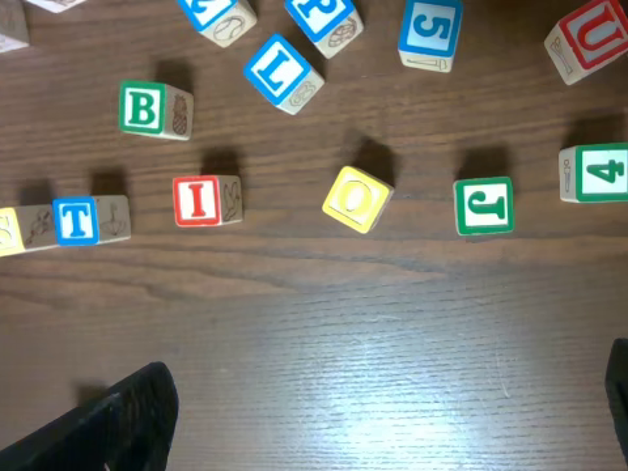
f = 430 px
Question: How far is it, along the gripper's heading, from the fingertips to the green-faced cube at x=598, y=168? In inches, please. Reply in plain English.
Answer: Something like 5.7 inches.

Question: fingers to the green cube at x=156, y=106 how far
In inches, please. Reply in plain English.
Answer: I'd put it at 9.1 inches.

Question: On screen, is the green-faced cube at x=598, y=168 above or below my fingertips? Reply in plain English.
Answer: In the photo, the green-faced cube at x=598, y=168 is above the fingertips.

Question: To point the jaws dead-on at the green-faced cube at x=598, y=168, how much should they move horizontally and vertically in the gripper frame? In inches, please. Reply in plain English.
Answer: The move is 4.5 inches to the right and 0.4 inches up.

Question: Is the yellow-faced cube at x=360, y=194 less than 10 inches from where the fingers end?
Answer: yes

